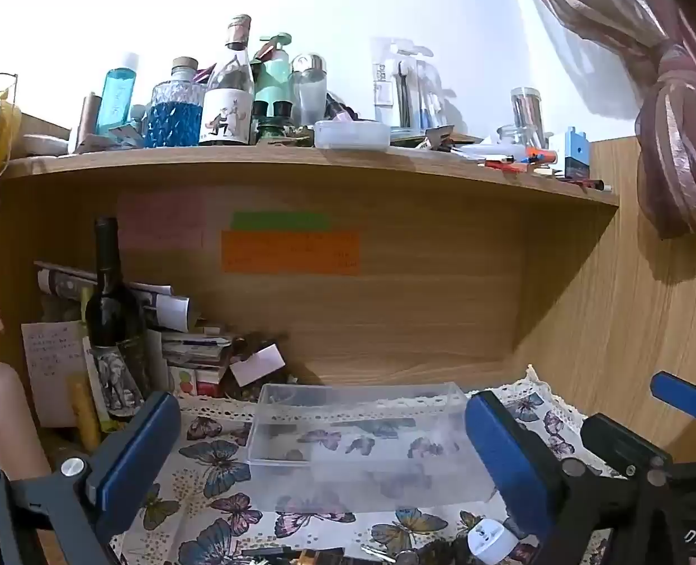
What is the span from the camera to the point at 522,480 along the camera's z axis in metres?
0.068

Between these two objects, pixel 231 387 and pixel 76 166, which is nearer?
pixel 76 166

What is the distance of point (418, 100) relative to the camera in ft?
1.506

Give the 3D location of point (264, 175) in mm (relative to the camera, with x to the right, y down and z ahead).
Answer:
(-92, -121, 364)

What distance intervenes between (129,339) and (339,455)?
281 mm

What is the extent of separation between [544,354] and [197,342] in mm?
540

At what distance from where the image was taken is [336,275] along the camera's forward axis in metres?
0.525

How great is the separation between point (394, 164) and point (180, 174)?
0.227 m

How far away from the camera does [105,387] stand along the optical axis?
0.296 m

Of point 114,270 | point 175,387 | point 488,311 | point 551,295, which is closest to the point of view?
point 114,270

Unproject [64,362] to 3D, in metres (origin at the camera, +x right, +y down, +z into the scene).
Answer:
(-0.358, 0.099, 0.318)

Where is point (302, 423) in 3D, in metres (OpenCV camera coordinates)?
(-0.062, 0.195, 0.447)

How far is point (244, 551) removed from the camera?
0.718 feet

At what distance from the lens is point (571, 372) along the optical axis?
0.441m

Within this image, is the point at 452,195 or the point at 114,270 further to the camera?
the point at 452,195

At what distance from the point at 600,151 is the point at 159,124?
56.2cm

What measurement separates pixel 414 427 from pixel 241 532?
287 mm

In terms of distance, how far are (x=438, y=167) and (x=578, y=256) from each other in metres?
0.310

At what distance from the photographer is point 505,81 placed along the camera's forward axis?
21.00 inches

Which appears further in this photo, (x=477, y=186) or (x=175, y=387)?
(x=175, y=387)

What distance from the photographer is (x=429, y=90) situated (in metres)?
0.464

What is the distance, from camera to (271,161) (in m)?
0.274

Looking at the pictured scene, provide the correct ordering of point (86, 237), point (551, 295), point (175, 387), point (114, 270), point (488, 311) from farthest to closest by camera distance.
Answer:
point (488, 311), point (551, 295), point (86, 237), point (175, 387), point (114, 270)
